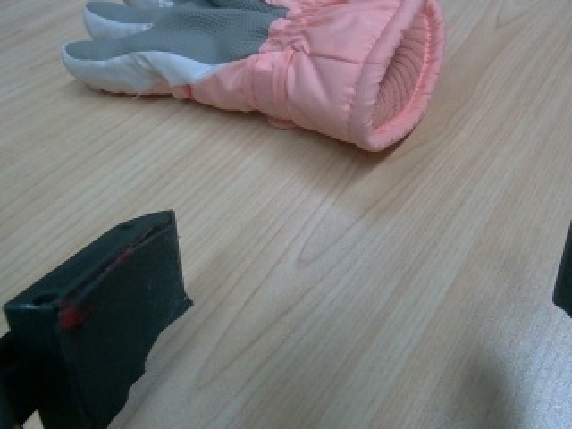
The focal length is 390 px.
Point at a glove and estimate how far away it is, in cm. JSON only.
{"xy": [326, 63], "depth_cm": 14.7}
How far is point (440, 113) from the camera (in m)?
0.18
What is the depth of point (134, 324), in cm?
7.1
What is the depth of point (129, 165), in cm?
17.5
